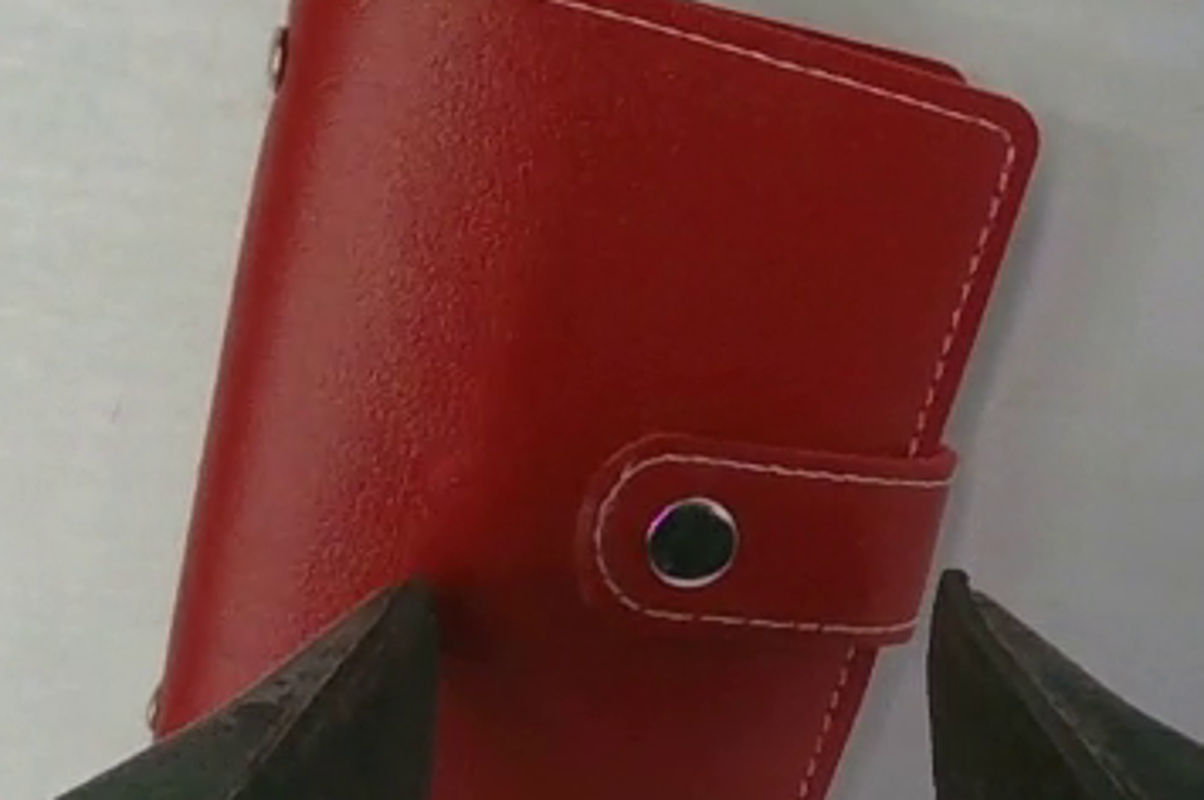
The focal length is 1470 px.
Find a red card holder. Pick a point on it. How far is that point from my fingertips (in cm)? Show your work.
Where the fingertips would meet: pixel (678, 617), depth ≈ 14.9 cm
Red card holder: pixel (625, 232), depth ≈ 14.5 cm
Ahead = object depth - fingertip depth = 14.5 - 14.9 = -0.4 cm
Right of the fingertips ≈ -0.5 cm
Down from the fingertips ≈ -3.9 cm
Total distance = sqrt(ahead^2 + right^2 + down^2) = sqrt((-0.4)^2 + (-0.5)^2 + (-3.9)^2) = 4.0 cm
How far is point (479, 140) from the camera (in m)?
0.142
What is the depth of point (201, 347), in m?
0.163
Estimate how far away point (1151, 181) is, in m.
0.174
